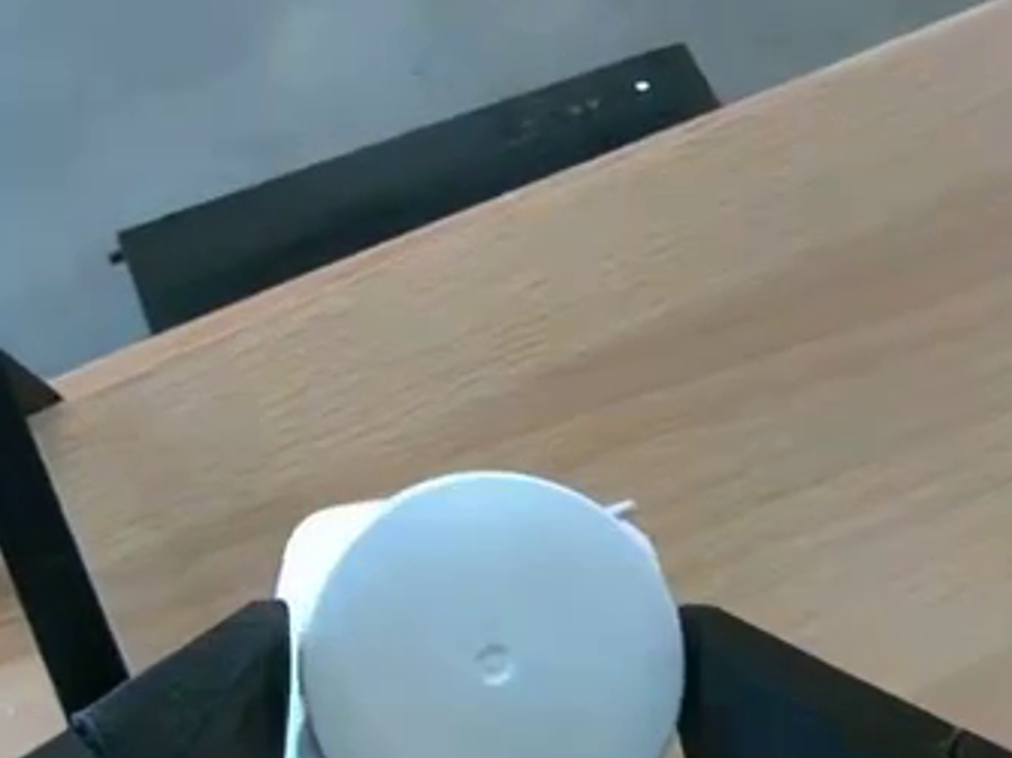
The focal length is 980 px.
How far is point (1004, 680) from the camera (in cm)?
18.0
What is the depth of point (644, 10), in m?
1.11
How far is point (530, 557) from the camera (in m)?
0.10
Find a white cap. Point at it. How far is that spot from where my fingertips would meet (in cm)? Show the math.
Where the fingertips would meet: at (502, 654), depth ≈ 11.0 cm
White cap: at (487, 638), depth ≈ 9.5 cm
Ahead = object depth − fingertip depth = 9.5 − 11.0 = -1.5 cm
Right of the fingertips ≈ -0.3 cm
Down from the fingertips ≈ -0.4 cm
Total distance = √(ahead² + right² + down²) = √((-1.5)² + (-0.3)² + (-0.4)²) = 1.6 cm
